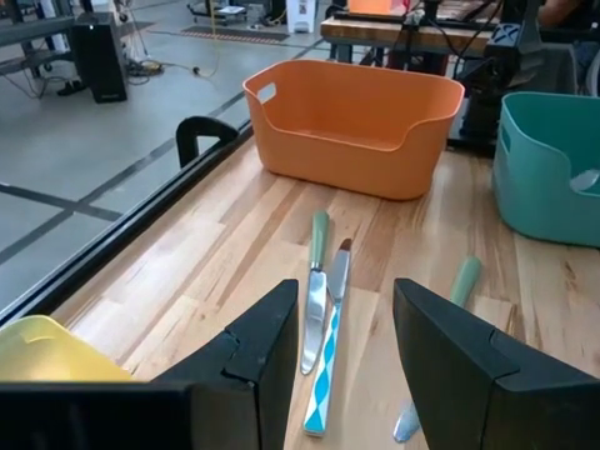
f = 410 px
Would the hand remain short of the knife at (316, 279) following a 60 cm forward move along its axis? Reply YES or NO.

NO

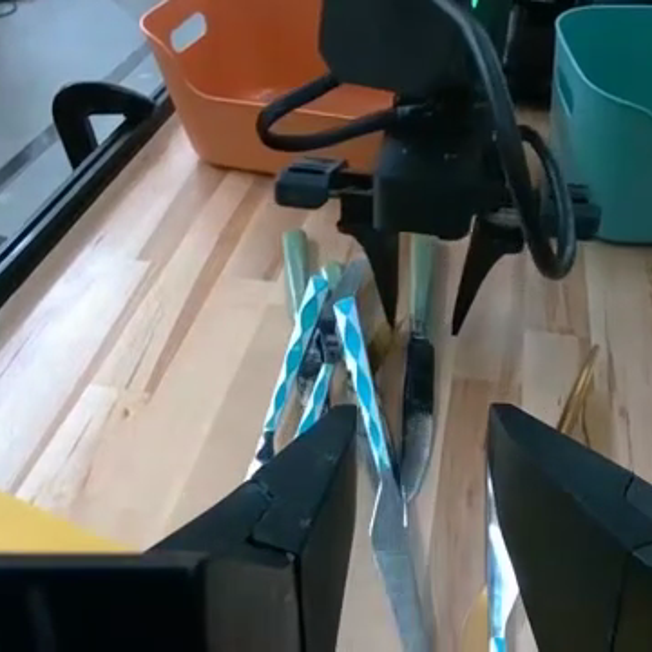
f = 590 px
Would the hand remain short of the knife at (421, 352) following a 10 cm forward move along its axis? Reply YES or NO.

YES

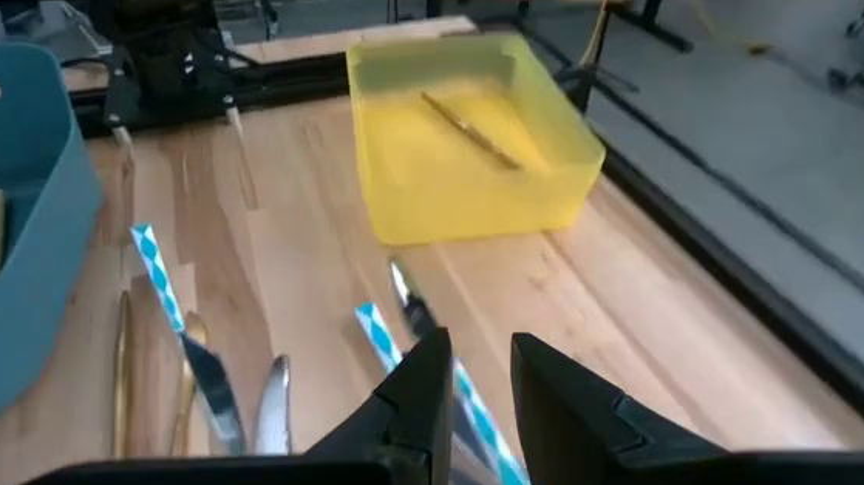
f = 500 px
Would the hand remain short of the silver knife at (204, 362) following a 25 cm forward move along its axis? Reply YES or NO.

NO

